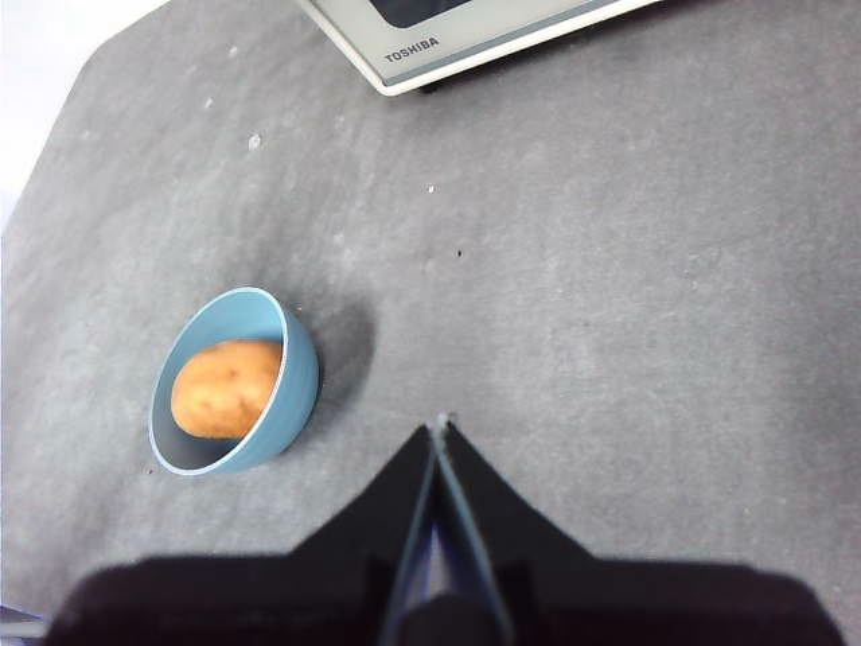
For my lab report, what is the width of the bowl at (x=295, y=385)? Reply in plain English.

The bowl at (x=295, y=385) is approximately 0.117 meters in width.

